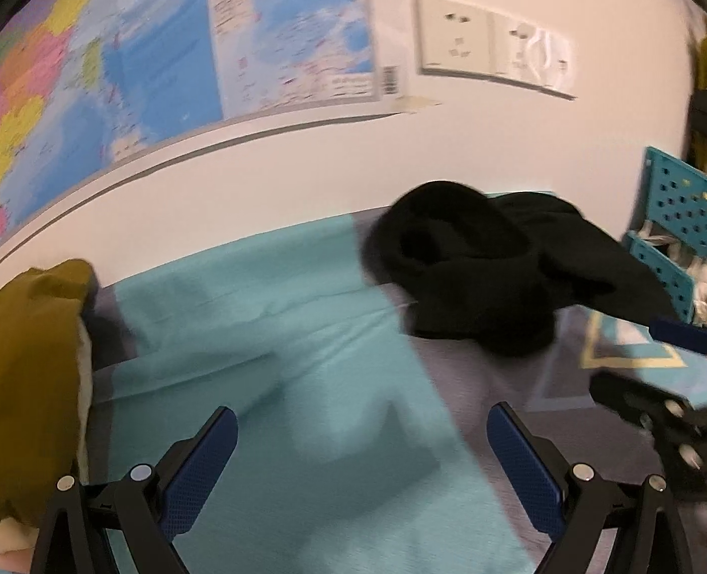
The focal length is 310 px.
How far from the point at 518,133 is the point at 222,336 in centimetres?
39.9

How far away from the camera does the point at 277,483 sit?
5.94 inches

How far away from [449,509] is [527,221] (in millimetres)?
262

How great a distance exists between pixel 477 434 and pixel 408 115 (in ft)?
0.951

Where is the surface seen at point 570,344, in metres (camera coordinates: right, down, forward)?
(0.187, 0.044, 0.215)

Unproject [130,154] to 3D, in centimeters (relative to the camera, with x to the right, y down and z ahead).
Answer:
(-20.4, -13.0, 21.1)

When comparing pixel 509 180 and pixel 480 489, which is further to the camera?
pixel 509 180

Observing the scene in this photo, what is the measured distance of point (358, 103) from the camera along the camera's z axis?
0.843 ft

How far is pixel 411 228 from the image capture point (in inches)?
11.42

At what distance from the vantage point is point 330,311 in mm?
259

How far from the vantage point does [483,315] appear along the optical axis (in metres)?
0.211

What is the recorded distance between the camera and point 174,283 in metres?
0.273

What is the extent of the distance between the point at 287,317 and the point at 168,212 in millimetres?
162

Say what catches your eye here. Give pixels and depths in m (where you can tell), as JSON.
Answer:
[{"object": "teal plastic rack", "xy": [680, 231]}, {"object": "bed sheet", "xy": [269, 337], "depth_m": 0.242}, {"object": "crumpled black garment", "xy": [485, 277], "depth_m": 0.205}, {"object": "map", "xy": [108, 66]}, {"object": "olive garment", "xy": [13, 377]}]

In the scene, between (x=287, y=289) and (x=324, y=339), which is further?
(x=287, y=289)

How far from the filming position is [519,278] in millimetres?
201

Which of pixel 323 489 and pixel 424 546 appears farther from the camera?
pixel 323 489

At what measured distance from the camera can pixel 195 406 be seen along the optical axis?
0.194 meters
